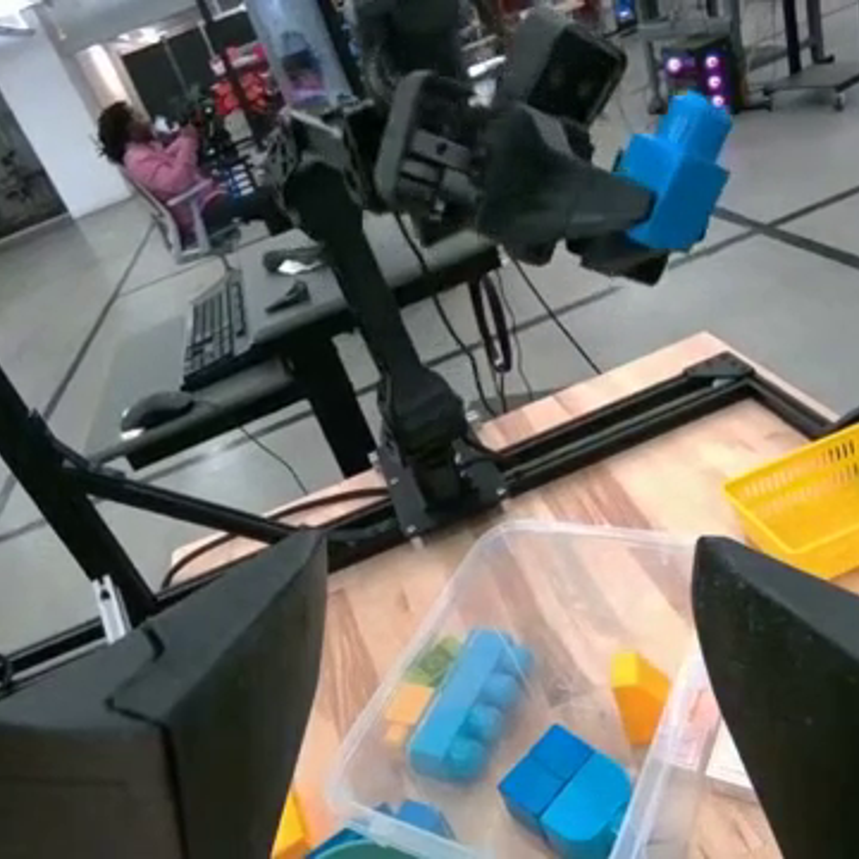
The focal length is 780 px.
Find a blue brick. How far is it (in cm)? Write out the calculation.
Pixel: (456, 731)
Endpoints: (435, 777), (505, 636)
Apparent span = sqrt((505 - 435)**2 + (777 - 636)**2) = 157 px
Actual span ~ 12.4 cm
Distance from the camera = focal length * actual span / apparent span = 780 * 12.4 / 157 = 61.6 cm
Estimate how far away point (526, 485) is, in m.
0.885
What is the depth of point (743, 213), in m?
3.576
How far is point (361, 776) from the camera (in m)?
0.512
